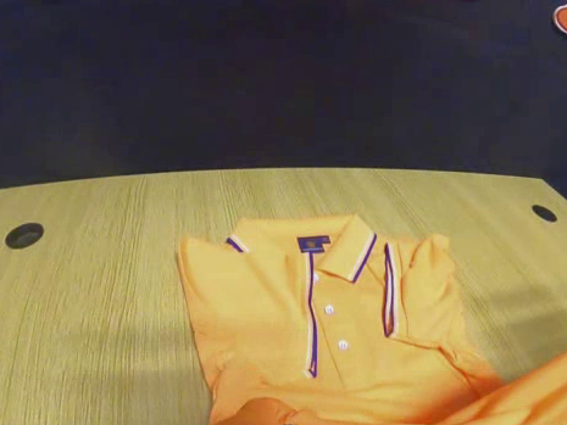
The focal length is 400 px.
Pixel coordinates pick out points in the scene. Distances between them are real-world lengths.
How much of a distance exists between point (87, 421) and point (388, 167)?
2.000 feet

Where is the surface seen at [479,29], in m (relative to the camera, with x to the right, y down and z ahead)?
(0.287, -0.324, 0.471)

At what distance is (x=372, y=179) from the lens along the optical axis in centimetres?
63.2

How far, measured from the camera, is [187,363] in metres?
0.321

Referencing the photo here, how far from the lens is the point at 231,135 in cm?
55.4

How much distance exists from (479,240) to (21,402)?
0.600m

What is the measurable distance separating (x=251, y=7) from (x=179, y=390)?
472 mm

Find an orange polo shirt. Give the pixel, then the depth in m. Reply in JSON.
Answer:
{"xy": [338, 312], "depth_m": 0.377}

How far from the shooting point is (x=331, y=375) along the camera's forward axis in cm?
31.4

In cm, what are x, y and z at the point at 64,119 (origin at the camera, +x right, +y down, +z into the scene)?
(-29.6, -15.6, 46.4)

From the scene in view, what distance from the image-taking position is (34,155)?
50.0cm

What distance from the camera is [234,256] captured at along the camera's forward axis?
43.6cm

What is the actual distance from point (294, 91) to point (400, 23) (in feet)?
0.608

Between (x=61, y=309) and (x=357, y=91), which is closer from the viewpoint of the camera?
(x=61, y=309)

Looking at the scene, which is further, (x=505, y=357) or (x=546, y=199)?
(x=546, y=199)

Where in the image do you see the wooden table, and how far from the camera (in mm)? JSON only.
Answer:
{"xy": [43, 361], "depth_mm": 300}

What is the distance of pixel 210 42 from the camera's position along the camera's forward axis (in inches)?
17.11

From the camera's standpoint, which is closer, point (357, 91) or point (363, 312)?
point (363, 312)

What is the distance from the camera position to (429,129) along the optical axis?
0.598m
